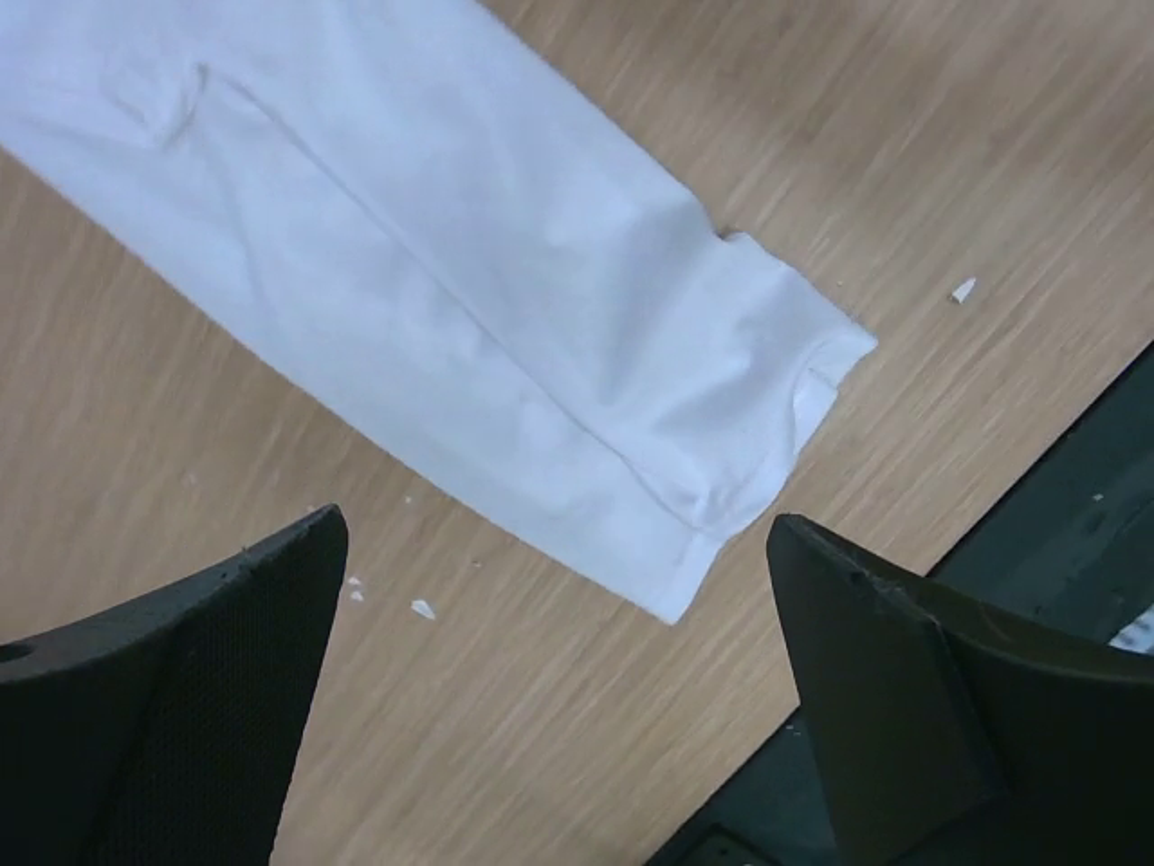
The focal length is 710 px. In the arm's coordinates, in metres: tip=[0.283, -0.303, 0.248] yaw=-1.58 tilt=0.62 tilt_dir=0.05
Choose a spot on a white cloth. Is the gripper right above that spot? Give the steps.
White cloth: pixel (366, 181)
Spot straight below the gripper: (585, 358)
Gap right in the image ≈ -0.112 m
Gap up in the image ≈ 0.090 m
Image right, in the arm's axes = (cos(yaw), sin(yaw)) = (cos(-1.58), sin(-1.58)) = (-0.009, -1.000)
Image up, in the arm's axes = (-sin(yaw), cos(yaw)) = (1.000, -0.009)
Move = gap right · image right + gap up · image up = -0.112 · (-0.009, -1.000) + 0.090 · (1.000, -0.009) = (0.091, 0.111) m
New position = tip + move = (0.283, -0.303) + (0.091, 0.111) = (0.374, -0.192) m
Length of the move = √(0.091² + 0.111²) = 0.144 m
Lined up (within 0.02 m)? 0.144 ≥ 0.02, so no
